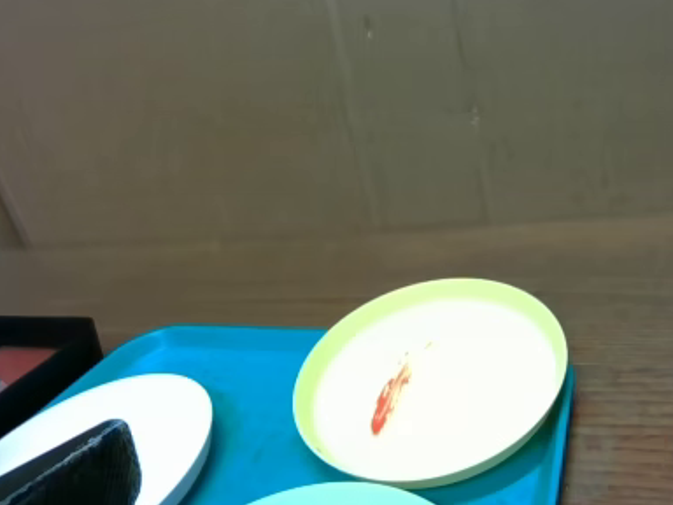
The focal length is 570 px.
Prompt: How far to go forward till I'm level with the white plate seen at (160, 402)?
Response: 10.7 in.

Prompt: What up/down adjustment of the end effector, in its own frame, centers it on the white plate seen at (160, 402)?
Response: Down 8.7 in.

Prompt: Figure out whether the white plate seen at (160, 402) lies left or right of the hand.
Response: Left.

